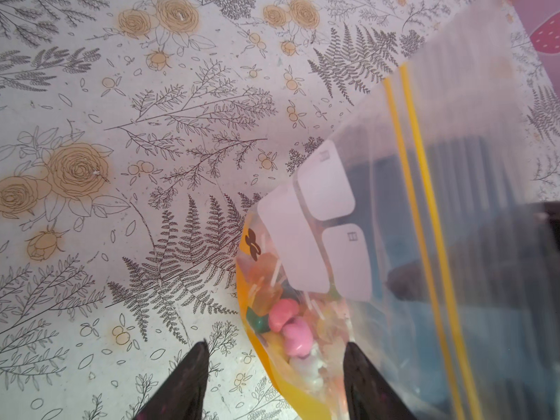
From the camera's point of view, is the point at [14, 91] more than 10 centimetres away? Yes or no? Yes
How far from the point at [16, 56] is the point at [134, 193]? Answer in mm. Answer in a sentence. The direct distance between the point at [134, 193] and the point at [16, 56] works out to 136 millimetres.
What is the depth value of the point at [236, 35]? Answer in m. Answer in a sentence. The point at [236, 35] is at a depth of 0.251 metres.
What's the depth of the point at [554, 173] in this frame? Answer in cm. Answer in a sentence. The camera sees the point at [554, 173] at a depth of 36.3 centimetres.
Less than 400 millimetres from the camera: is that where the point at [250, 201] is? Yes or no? Yes
